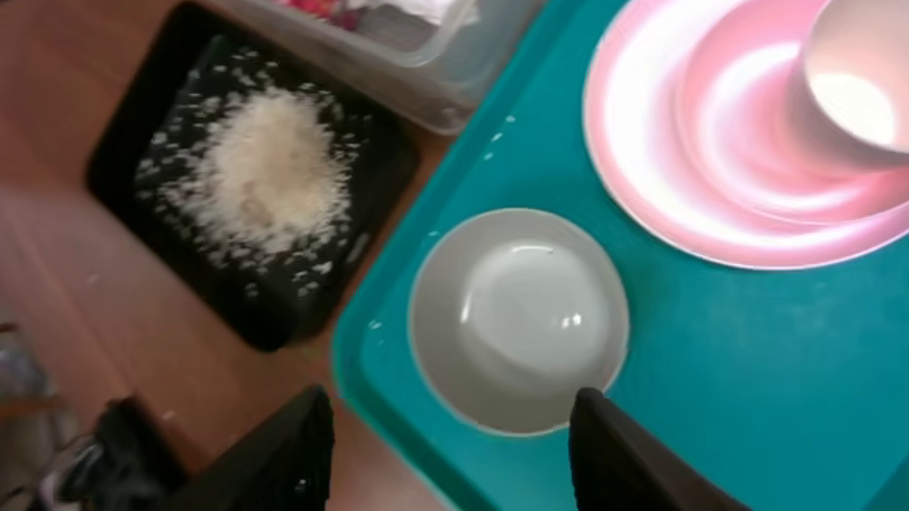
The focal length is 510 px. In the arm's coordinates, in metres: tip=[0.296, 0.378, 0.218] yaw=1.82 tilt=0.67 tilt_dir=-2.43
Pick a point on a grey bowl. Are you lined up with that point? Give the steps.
Grey bowl: pixel (519, 321)
Spot straight below the gripper: (576, 344)
Error right in the picture ≈ -0.034 m
Error up in the picture ≈ 0.013 m
Picture right, in the arm's axes = (cos(yaw), sin(yaw)) = (cos(1.82), sin(1.82)) = (-0.247, 0.969)
Picture up, in the arm's axes = (-sin(yaw), cos(yaw)) = (-0.969, -0.247)
Move = error right × picture right + error up × picture up = -0.034 × (-0.247, 0.969) + 0.013 × (-0.969, -0.247) = (-0.004, -0.036) m
Target = tip + move = (0.296, 0.378) + (-0.004, -0.036) = (0.292, 0.342) m
Length of the move = √((-0.004)² + (-0.036)²) = 0.036 m
Lined up (within 0.02 m)? 0.036 ≥ 0.02, so no
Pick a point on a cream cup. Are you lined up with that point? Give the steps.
Cream cup: pixel (876, 50)
Spot straight below the gripper: (576, 344)
Error right in the picture ≈ 0.158 m
Error up in the picture ≈ 0.151 m
Picture right, in the arm's axes = (cos(yaw), sin(yaw)) = (cos(1.82), sin(1.82)) = (-0.247, 0.969)
Picture up, in the arm's axes = (-sin(yaw), cos(yaw)) = (-0.969, -0.247)
Move = error right × picture right + error up × picture up = 0.158 × (-0.247, 0.969) + 0.151 × (-0.969, -0.247) = (-0.185, 0.116) m
Target = tip + move = (0.296, 0.378) + (-0.185, 0.116) = (0.111, 0.494) m
Length of the move = √((-0.185)² + 0.116²) = 0.218 m
Lined up (within 0.02 m)? 0.218 ≥ 0.02, so no
